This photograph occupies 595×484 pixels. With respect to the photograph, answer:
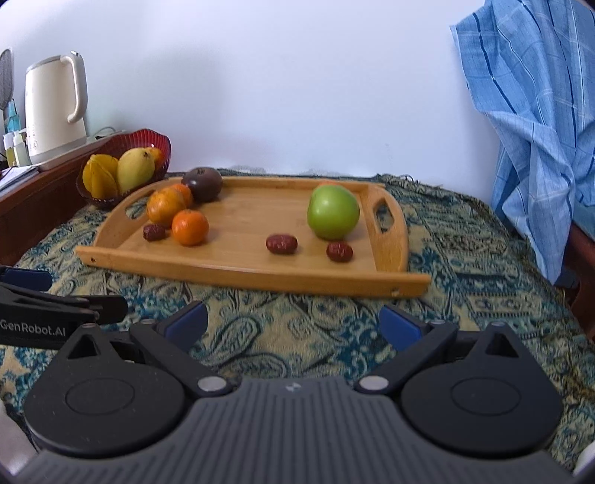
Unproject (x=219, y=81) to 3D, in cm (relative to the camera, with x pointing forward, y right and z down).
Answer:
(57.1, -18.1, -37.4)

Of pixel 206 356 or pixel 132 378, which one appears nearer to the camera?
pixel 132 378

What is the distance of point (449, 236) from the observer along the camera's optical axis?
0.340 m

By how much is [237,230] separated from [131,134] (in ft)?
1.463

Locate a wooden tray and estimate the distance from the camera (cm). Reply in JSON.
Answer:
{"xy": [238, 266], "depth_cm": 23.3}

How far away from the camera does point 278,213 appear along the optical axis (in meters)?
0.370

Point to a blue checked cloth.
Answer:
[536, 112]

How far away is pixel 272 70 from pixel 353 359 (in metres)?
0.601

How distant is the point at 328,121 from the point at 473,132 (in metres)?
0.363

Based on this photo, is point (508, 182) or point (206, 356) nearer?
point (206, 356)

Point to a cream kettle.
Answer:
(56, 108)

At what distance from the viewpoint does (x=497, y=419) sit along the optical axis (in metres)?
0.036

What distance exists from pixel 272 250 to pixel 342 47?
50.1 cm

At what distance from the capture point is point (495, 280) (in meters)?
0.255

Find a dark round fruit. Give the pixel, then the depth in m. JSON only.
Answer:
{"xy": [203, 183], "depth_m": 0.388}

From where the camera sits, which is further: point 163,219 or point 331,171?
point 331,171

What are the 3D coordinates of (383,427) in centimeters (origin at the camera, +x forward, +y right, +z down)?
(4.2, 1.7, 3.6)

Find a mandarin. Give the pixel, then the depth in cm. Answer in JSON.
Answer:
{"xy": [190, 227], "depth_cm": 28.3}

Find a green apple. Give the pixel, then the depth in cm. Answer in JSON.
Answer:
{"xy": [333, 212], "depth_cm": 27.9}

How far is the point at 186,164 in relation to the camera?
688mm

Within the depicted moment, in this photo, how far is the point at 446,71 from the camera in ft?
1.574

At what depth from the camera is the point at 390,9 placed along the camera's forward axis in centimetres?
42.9

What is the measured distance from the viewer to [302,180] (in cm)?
44.2
